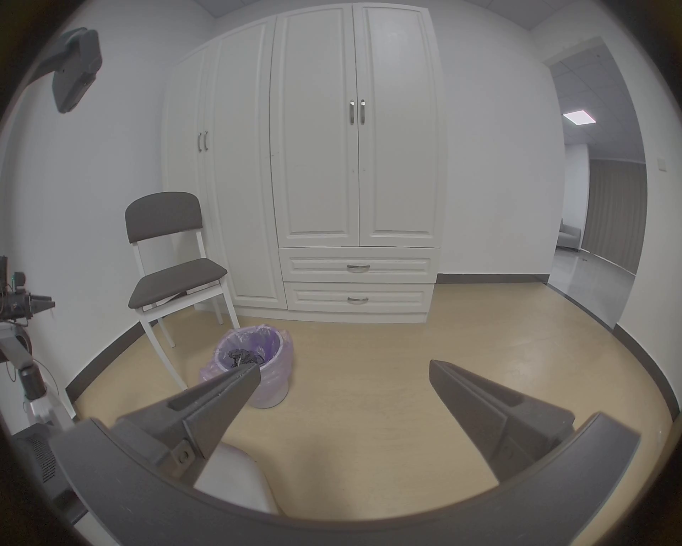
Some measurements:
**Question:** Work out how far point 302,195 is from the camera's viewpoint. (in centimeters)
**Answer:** 79 centimeters from the camera.

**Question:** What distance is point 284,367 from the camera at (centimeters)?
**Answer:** Point 284,367 sits about 53 centimeters away.

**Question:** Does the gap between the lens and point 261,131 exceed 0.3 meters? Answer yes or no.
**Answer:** Yes

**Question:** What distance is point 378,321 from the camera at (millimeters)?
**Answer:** Approximately 1018 millimeters.

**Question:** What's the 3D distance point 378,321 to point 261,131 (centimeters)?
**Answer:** Roughly 115 centimeters.

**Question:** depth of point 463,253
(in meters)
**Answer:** It's 1.35 meters away.

